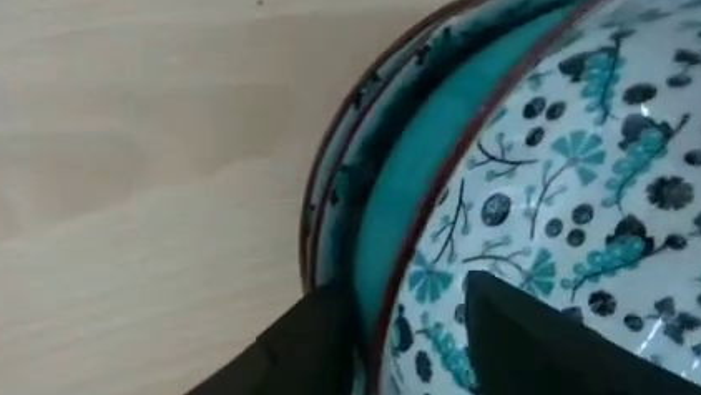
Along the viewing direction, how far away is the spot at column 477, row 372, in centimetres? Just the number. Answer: 9.8
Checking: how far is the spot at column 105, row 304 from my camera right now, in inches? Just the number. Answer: 7.0
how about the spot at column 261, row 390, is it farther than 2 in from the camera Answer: yes
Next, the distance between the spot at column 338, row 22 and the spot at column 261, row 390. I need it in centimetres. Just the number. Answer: 12.8
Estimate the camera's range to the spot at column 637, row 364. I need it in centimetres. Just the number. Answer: 6.6
